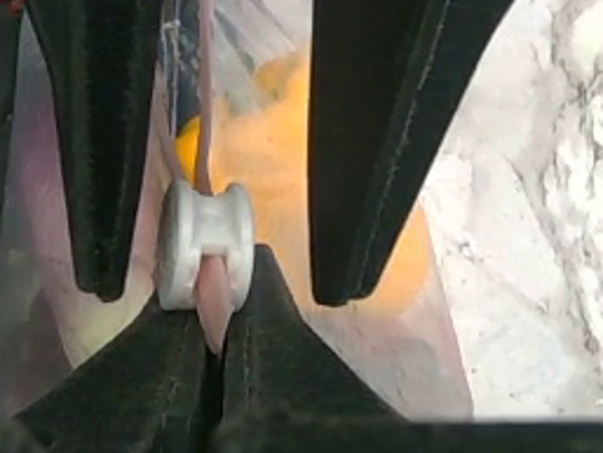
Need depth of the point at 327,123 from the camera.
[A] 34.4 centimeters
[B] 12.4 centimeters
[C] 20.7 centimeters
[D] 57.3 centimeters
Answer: B
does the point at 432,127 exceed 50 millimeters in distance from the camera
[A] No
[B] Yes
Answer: B
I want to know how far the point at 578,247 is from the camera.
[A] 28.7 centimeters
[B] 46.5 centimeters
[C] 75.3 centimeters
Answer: B
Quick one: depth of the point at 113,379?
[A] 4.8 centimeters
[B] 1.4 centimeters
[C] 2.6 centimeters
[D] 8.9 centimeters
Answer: D
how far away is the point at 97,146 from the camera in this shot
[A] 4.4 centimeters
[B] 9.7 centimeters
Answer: B
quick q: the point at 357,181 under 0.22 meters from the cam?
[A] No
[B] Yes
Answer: B
